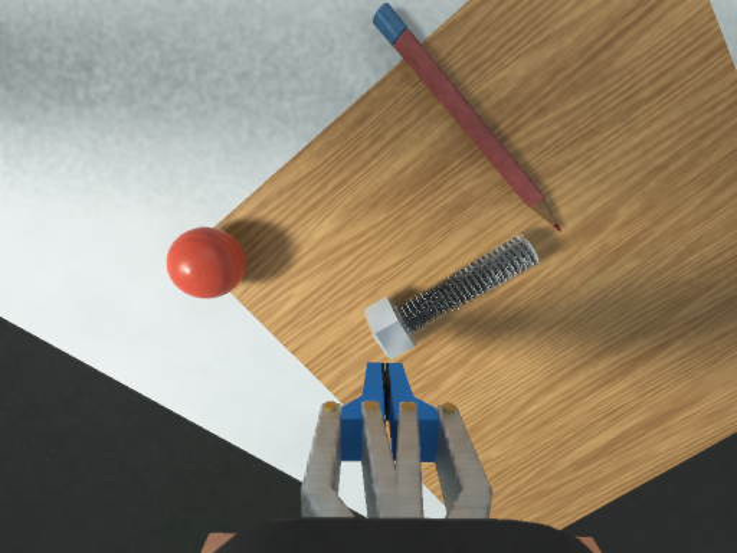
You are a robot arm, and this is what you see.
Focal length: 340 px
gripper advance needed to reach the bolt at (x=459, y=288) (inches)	1.2
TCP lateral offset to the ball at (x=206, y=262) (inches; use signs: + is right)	-3.3
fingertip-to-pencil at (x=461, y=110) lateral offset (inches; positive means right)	1.5
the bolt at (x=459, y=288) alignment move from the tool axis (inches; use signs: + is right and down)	[1.6, -1.4]
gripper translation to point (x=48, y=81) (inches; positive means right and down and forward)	[-6.4, -5.4, 1.9]
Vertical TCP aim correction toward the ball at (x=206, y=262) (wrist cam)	up
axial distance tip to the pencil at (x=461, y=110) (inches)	1.7
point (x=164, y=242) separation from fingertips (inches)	5.7
